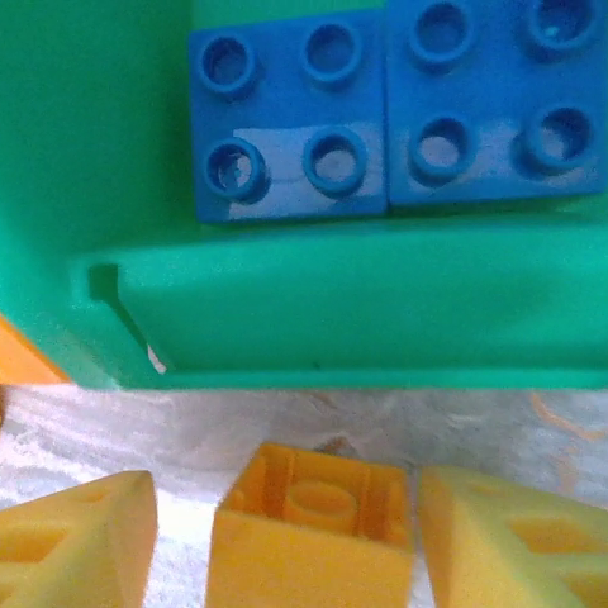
jaws right of the bin at x=381, y=318?
no
Considering only the image's vertical axis, to reach the yellow-orange lego at x=313, y=508, which way does the bin at x=381, y=318 need to move?
down
depth check: moving the bin at x=381, y=318 to the yellow-orange lego at x=313, y=508, does it go closer to the camera or farther from it?
farther
